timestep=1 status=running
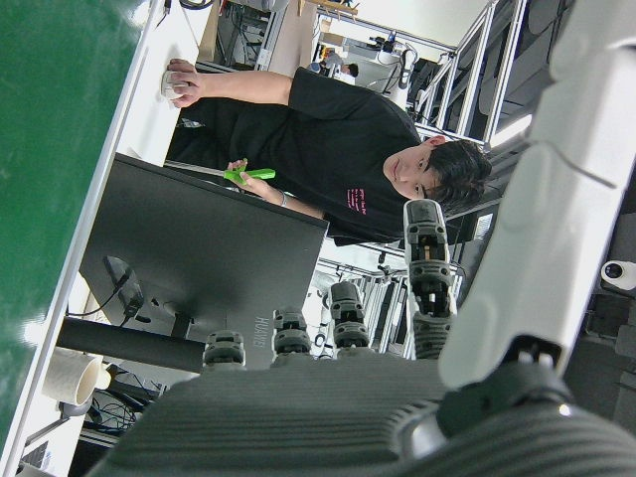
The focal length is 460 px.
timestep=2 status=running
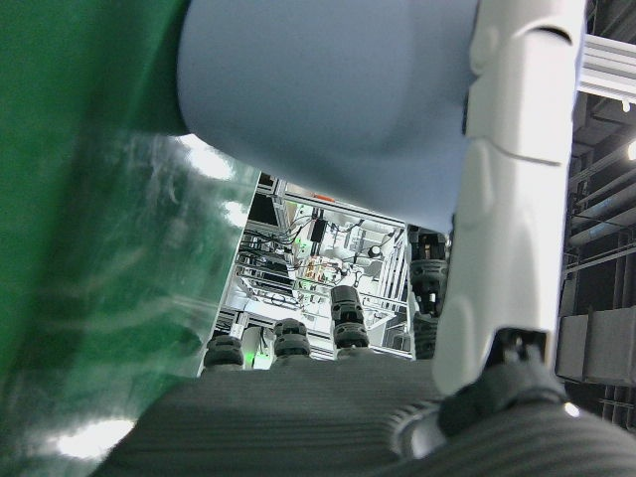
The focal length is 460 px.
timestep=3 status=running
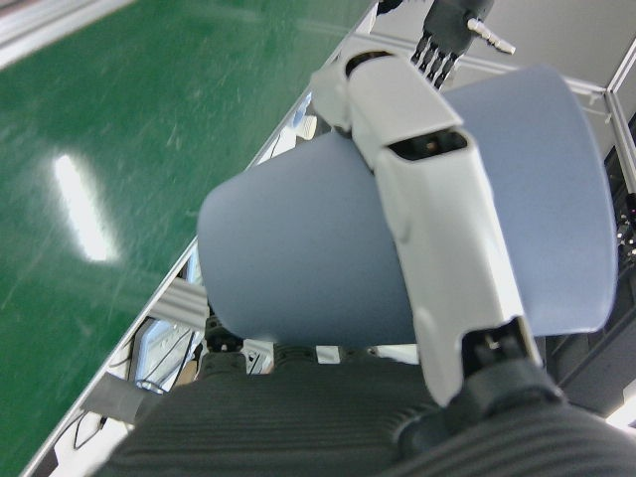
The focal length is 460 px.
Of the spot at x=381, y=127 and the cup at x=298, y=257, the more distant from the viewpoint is the cup at x=298, y=257.
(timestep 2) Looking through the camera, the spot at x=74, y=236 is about 9.1 cm away.
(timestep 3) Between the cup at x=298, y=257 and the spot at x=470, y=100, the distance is 5.4 cm.
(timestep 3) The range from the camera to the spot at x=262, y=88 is 54.0 cm.
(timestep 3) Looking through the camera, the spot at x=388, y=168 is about 8.2 cm away.
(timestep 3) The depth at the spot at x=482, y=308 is 7.1 cm.
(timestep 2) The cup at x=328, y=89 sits 10.5 cm from the camera.
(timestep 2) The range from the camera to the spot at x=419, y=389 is 8.4 cm.
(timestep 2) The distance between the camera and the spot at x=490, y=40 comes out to 8.1 cm.
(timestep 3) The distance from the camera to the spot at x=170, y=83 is 36.0 cm.
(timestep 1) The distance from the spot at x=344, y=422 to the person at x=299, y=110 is 122.8 cm.
